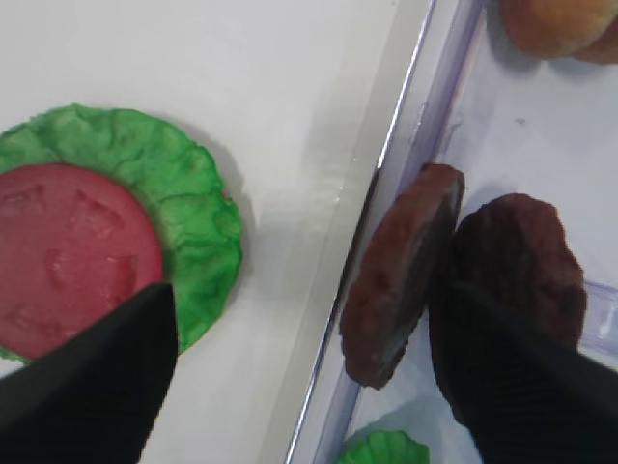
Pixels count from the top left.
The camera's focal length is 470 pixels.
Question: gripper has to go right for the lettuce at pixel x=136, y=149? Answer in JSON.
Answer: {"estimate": false}

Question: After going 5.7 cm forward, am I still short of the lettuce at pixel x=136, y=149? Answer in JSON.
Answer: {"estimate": true}

